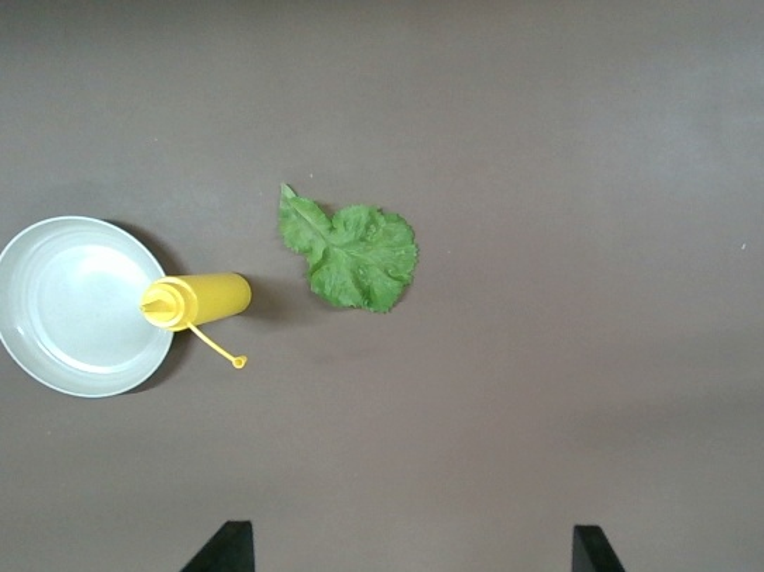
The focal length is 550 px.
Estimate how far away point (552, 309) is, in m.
0.613
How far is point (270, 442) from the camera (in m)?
0.637
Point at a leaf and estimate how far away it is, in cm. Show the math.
Pixel: (360, 252)
Edge pixels: (285, 239), (412, 270)
Apparent size = √((412 - 285)² + (270 - 239)²) = 131 px
True size ≈ 14.2 cm
Distance = focal length · true size / apparent size = 550 · 14.2 / 131 = 59.6 cm
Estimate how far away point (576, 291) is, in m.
0.610
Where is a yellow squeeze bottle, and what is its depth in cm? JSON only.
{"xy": [176, 302], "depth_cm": 45.9}
